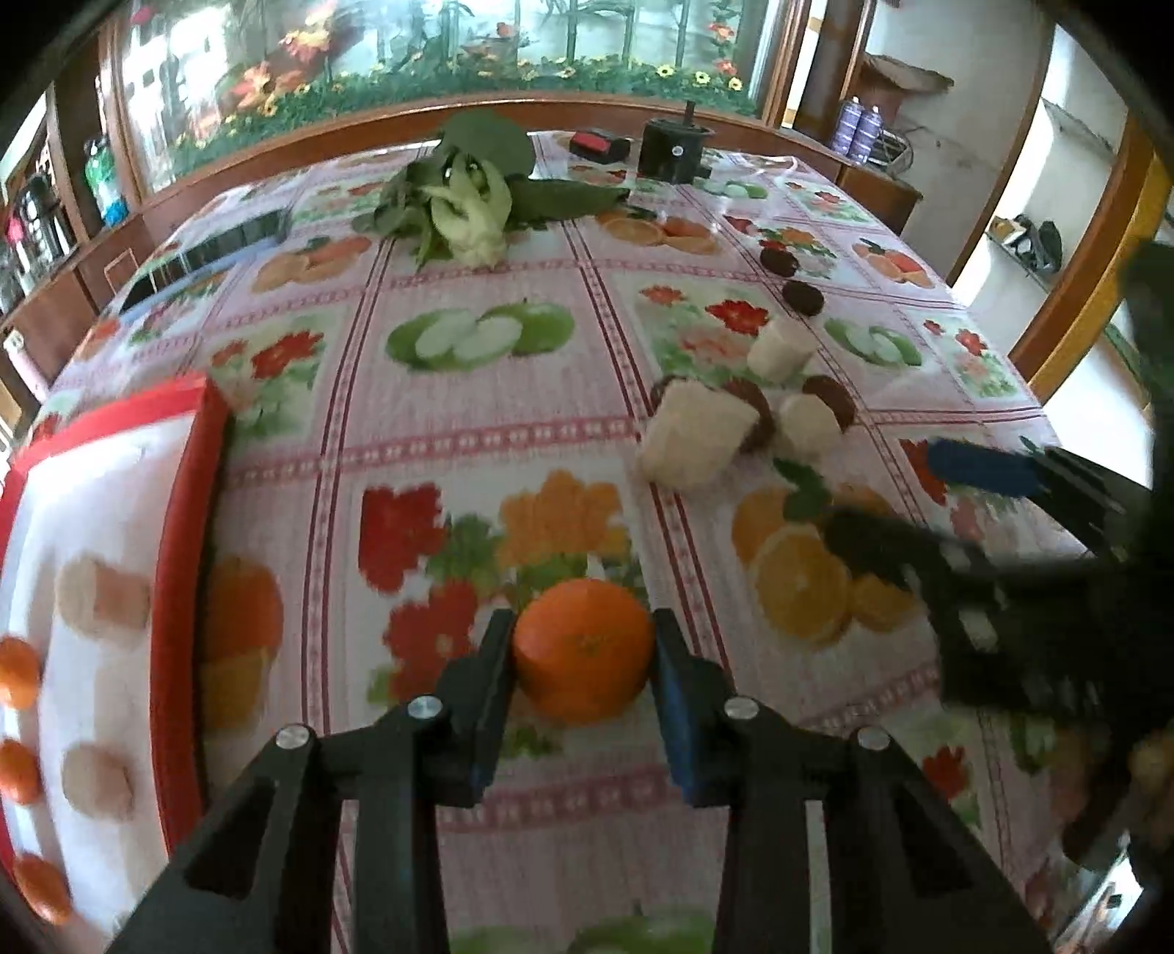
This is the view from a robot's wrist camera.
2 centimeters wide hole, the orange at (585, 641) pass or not no
